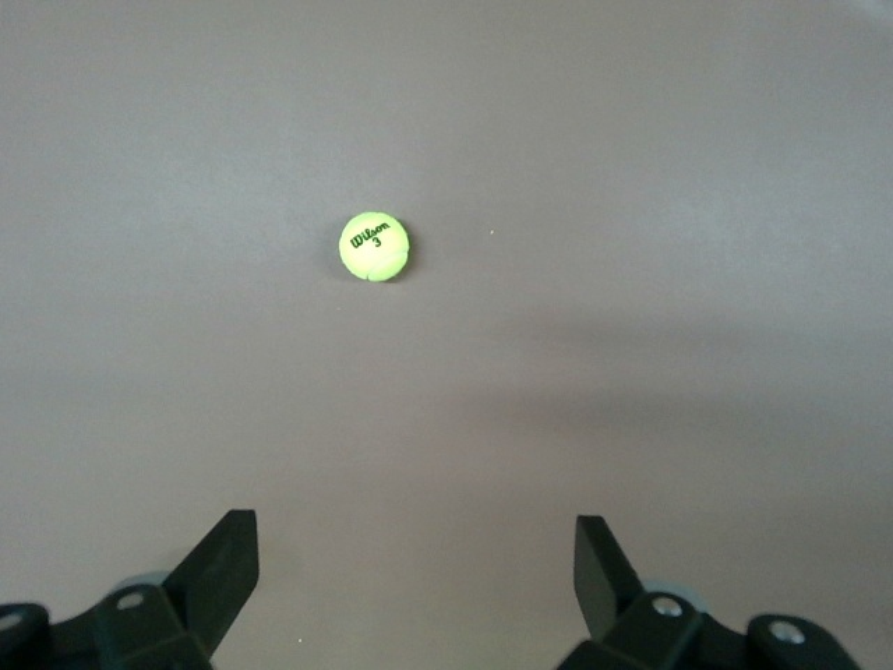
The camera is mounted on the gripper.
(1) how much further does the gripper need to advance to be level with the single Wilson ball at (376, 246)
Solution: about 364 mm
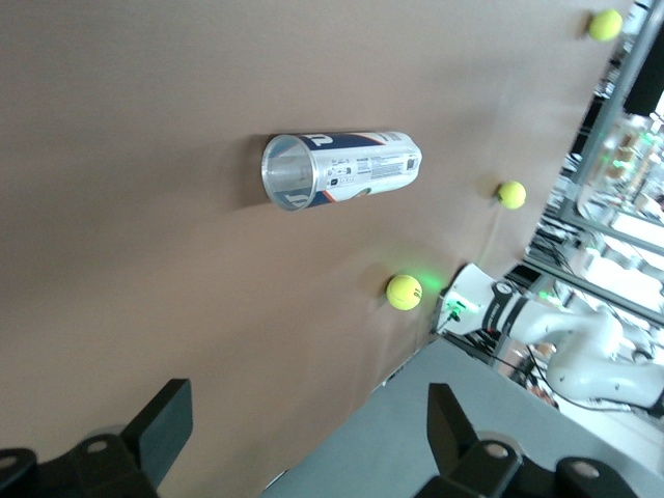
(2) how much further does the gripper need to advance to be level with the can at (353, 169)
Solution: about 268 mm
